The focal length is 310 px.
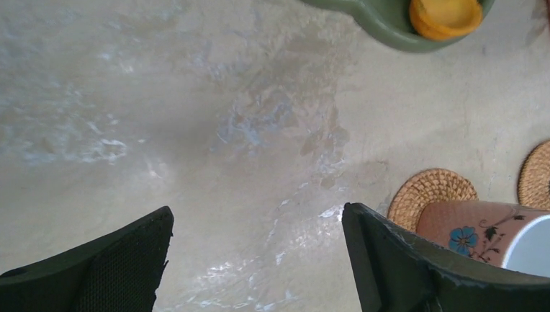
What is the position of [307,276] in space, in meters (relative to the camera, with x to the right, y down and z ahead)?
(0.031, 0.112, 0.287)

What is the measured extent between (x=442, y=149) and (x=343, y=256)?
5.71 inches

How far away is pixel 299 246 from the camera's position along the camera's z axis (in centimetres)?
28.4

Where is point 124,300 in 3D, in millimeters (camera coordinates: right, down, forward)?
(-48, 46, 97)

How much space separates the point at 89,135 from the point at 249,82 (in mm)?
133

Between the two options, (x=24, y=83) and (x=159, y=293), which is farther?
(x=159, y=293)

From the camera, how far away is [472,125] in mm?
312

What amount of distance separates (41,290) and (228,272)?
0.731 ft

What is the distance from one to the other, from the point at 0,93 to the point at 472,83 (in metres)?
0.41

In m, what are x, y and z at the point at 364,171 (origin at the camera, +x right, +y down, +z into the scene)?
(0.085, 0.015, 0.291)

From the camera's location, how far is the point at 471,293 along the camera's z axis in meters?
0.06

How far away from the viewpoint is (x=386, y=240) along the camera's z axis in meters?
0.10

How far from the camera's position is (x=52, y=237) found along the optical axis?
0.792ft

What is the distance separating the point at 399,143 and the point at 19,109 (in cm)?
31.9

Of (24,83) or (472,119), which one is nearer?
(24,83)

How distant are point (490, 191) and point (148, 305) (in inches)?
13.62

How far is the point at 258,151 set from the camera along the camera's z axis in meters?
0.27

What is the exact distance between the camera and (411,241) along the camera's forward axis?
95mm

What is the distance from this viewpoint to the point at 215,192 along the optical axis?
0.868 feet

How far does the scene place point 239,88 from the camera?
26.2cm

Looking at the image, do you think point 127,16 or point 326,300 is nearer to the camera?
point 127,16
